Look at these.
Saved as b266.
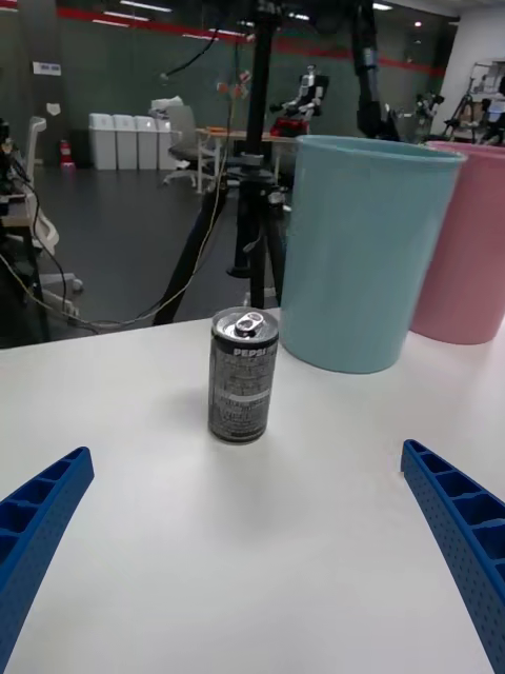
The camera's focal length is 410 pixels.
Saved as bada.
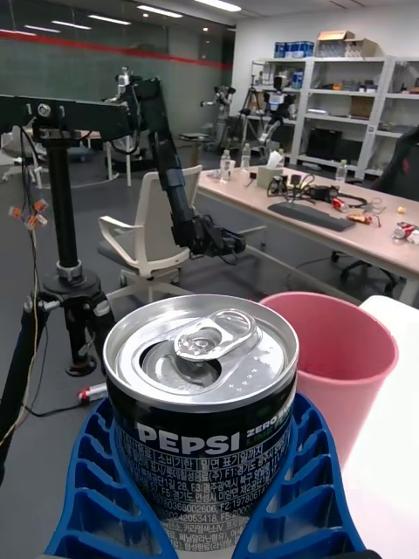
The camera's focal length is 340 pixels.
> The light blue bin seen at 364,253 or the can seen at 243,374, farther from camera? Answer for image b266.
the light blue bin
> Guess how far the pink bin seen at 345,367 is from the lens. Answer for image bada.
449 millimetres
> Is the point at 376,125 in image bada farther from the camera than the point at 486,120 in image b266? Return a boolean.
true
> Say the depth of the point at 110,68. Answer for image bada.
6351 millimetres
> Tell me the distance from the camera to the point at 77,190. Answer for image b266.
4811 millimetres
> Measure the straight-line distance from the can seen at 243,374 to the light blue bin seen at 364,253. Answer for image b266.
167 millimetres
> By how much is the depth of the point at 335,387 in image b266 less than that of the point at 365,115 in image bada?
5754 millimetres
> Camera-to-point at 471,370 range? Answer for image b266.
476 millimetres
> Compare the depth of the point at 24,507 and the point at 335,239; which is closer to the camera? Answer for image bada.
the point at 24,507
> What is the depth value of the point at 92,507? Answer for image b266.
279 millimetres
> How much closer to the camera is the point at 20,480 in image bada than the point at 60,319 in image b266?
884 millimetres
